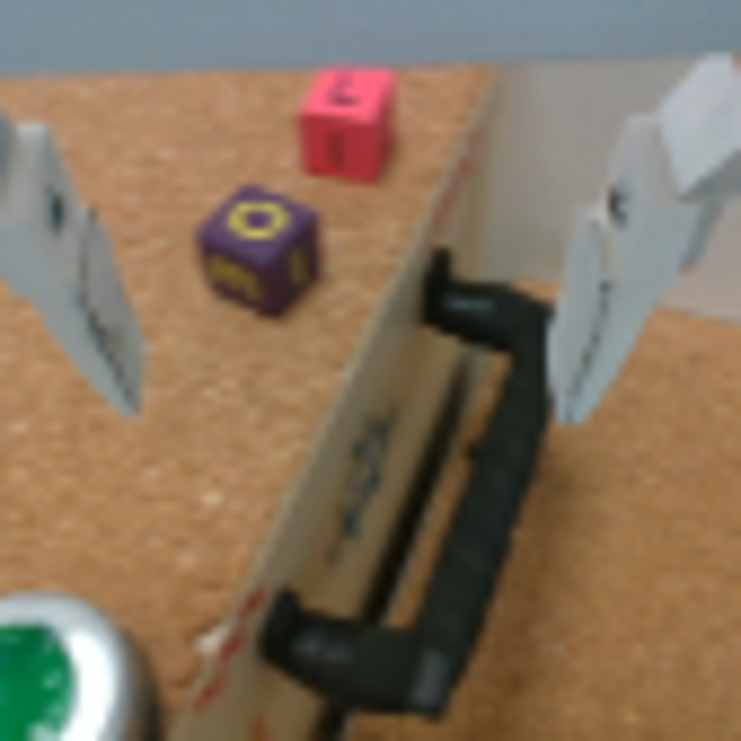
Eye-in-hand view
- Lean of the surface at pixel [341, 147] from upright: 0°
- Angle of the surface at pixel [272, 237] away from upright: 88°
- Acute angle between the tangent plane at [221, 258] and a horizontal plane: 89°
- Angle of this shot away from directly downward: 36°
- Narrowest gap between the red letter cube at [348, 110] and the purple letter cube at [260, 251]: 4.8cm
